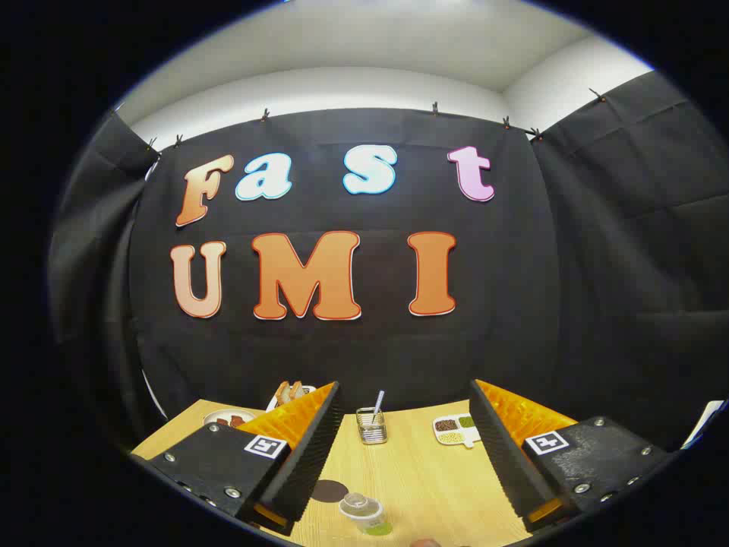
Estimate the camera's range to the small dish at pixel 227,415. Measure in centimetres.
Looks like 60.9 centimetres.
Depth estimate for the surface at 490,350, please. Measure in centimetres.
Roughly 72.1 centimetres.
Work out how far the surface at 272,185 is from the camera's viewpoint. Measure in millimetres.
Estimated at 807 millimetres.
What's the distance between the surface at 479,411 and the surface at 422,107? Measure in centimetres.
Somewhere around 128.6 centimetres.
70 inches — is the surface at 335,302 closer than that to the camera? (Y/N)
Y
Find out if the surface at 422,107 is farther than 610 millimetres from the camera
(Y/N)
Y
